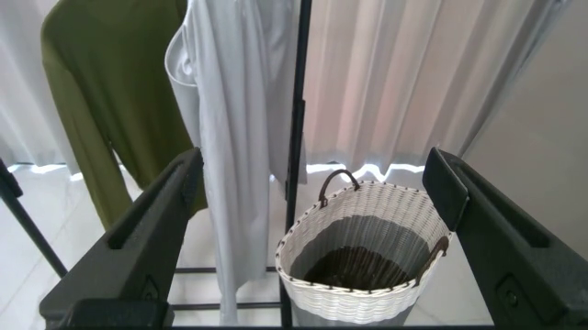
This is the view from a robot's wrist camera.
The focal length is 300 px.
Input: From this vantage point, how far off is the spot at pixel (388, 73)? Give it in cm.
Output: I'd estimate 140.0 cm.
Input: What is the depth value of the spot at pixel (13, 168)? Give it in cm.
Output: Maybe 147.6 cm.
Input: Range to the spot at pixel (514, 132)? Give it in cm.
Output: That's 116.8 cm.
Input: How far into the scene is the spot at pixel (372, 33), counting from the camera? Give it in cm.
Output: Maybe 125.5 cm.
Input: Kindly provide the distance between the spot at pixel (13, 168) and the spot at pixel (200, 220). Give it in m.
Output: My estimate is 1.037 m.
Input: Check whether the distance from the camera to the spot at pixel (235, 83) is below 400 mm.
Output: no
